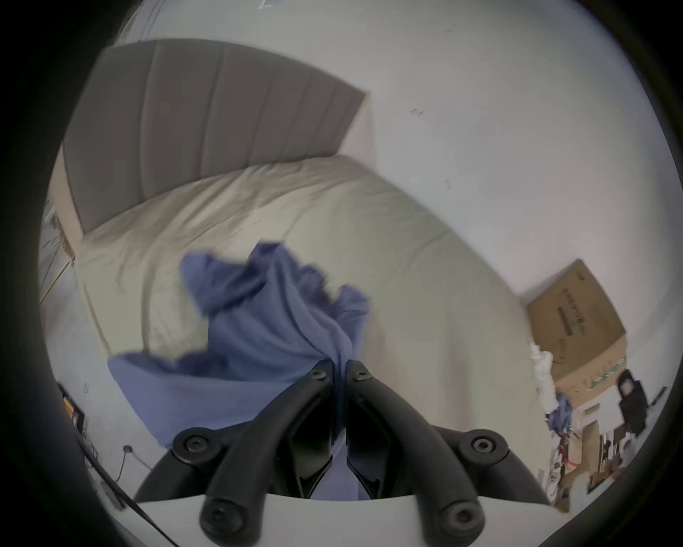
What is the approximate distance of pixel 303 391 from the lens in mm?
74

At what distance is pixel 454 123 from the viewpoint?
2.240 ft

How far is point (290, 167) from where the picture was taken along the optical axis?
61.3 centimetres

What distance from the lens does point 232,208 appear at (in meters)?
0.38

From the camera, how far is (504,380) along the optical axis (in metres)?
0.41

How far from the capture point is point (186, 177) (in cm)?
35.0

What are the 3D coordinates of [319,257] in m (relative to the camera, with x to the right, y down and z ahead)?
(-0.045, -0.034, 0.398)

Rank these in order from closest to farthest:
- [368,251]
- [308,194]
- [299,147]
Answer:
1. [368,251]
2. [308,194]
3. [299,147]

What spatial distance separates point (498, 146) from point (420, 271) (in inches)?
31.54

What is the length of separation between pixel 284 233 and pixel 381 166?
32.74 inches

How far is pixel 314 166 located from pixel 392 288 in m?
0.56

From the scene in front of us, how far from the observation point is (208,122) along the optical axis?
11.63 inches

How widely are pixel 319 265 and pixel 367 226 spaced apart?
237 mm

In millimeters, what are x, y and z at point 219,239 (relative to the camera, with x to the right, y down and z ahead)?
(-221, -63, 319)

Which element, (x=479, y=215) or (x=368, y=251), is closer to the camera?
(x=368, y=251)

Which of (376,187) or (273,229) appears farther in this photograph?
(376,187)

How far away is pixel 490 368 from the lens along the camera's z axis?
41.7 cm

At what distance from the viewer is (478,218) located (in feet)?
2.88

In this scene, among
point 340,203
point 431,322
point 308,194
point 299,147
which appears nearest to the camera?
point 431,322

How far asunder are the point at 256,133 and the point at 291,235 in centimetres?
34.8

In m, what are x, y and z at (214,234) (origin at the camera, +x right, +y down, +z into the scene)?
(-0.234, -0.072, 0.319)

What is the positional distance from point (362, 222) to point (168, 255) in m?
0.47

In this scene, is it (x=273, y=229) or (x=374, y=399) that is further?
(x=273, y=229)
